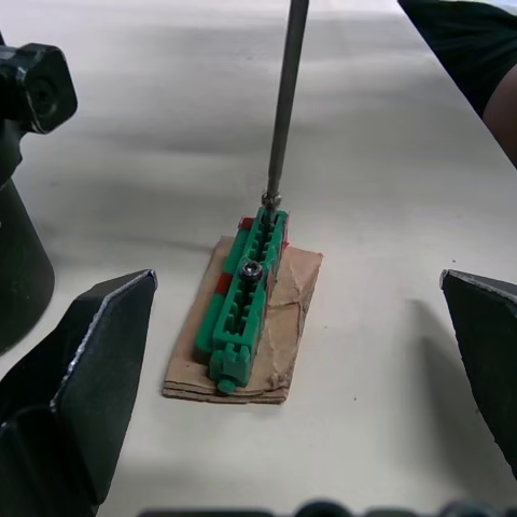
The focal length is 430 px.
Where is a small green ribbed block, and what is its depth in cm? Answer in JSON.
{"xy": [227, 338], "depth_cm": 8.5}
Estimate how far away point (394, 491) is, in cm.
8.2
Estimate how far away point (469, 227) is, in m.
0.139
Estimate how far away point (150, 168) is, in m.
0.159
